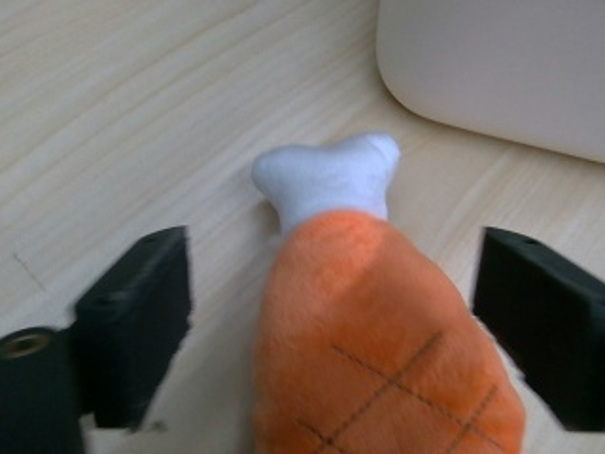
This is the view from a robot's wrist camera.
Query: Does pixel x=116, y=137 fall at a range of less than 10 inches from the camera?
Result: yes
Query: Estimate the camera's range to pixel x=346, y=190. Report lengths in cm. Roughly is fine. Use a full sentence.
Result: Pixel x=346, y=190 has a depth from the camera of 14 centimeters.
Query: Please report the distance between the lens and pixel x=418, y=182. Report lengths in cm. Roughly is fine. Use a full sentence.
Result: The z-distance from the camera to pixel x=418, y=182 is 18 centimeters.
